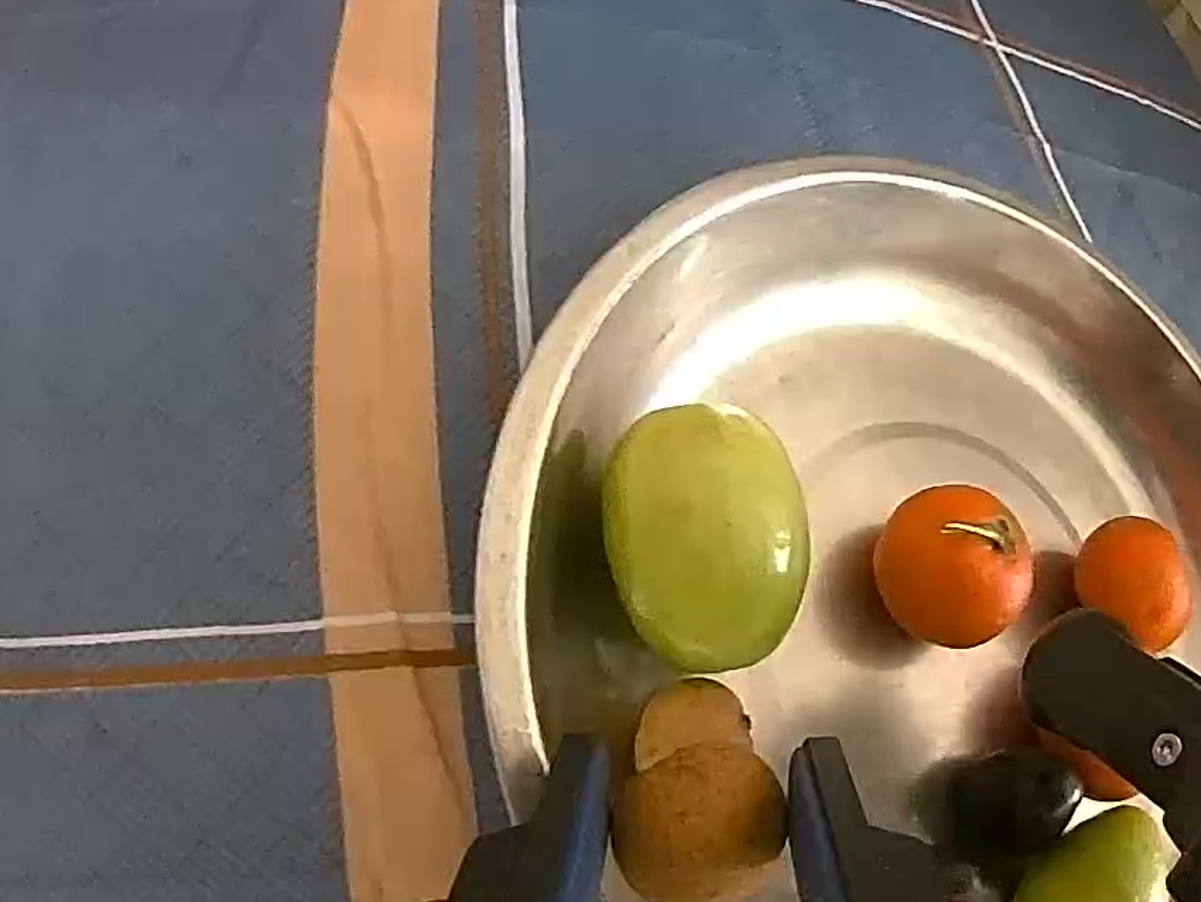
Planning a pinch grasp: is the green fruit near 700,489 narrower than the 3 in finger gap?
a. No b. Yes
b. Yes
When you look at this picture and think about how far things are from the camera, which would you say is nearer, the green fruit near 700,489 or the steel plate?
a. the steel plate b. the green fruit
b. the green fruit
